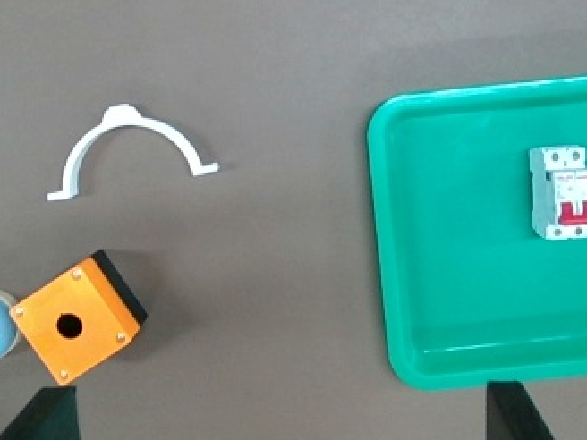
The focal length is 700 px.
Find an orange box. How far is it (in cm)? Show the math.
Position in the image: (86, 315)
Opposite edges: (54, 279), (106, 356)
Size in pixels = sqrt((106 - 54)^2 + (356 - 279)^2) = 93 px
True size: about 7.6 cm
Depth = focal length * true size / size in pixels = 700 * 7.6 / 93 = 57.2 cm
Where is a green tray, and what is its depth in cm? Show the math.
Position in the image: (489, 301)
Opposite edges: (553, 79), (583, 372)
Size in pixels = sqrt((583 - 553)^2 + (372 - 79)^2) = 295 px
True size: about 26.0 cm
Depth = focal length * true size / size in pixels = 700 * 26.0 / 295 = 61.7 cm
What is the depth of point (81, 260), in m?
0.624
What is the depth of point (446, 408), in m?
0.636
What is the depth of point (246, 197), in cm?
62.0
